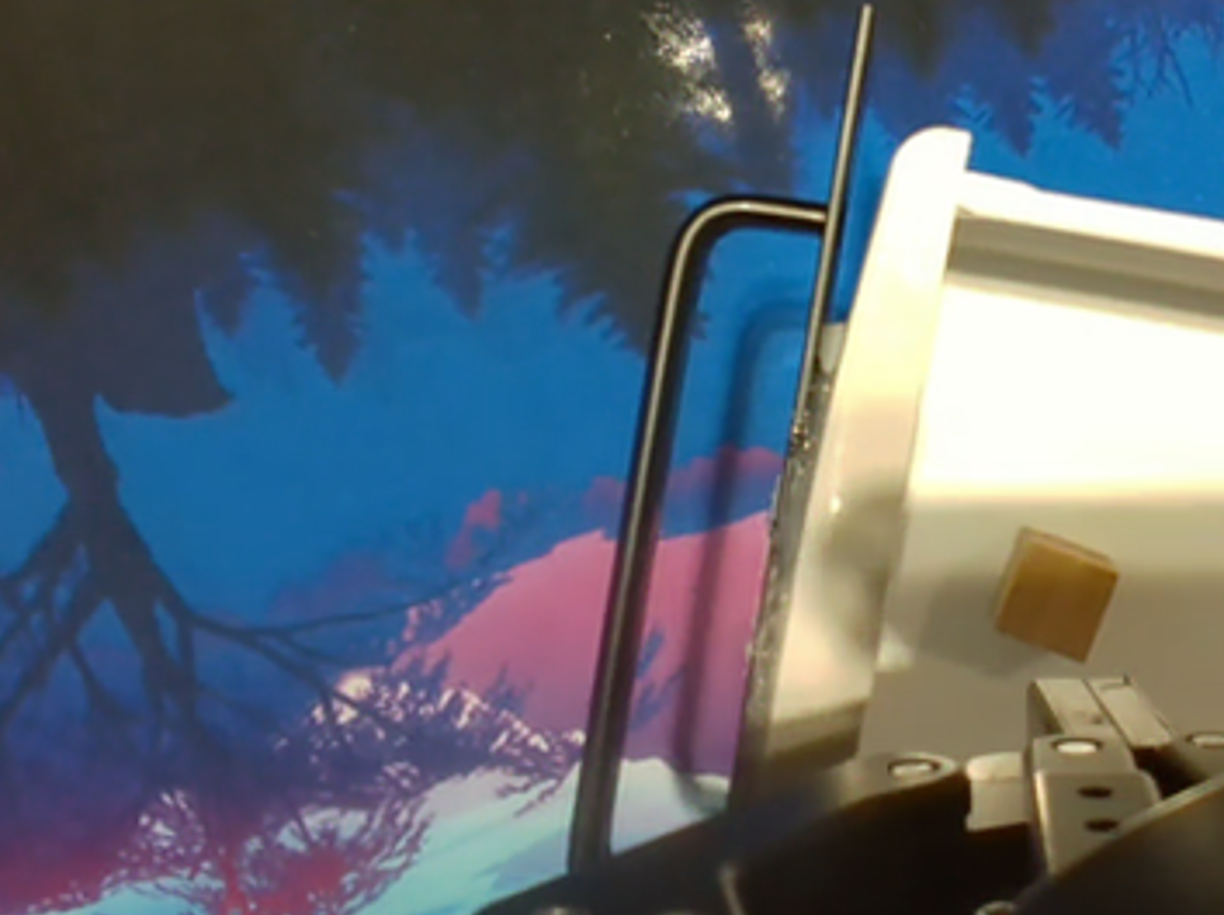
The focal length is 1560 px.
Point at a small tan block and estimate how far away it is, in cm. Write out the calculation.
Pixel: (1055, 594)
Opposite edges: (1037, 646), (1072, 544)
Size in pixels = √((1072 - 1037)² + (646 - 544)²) = 108 px
Actual size ≈ 2.2 cm
Depth = focal length · actual size / size in pixels = 1560 · 2.2 / 108 = 31.8 cm
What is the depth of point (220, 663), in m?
0.427
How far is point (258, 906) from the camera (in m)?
0.431
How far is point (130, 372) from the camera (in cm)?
42.1
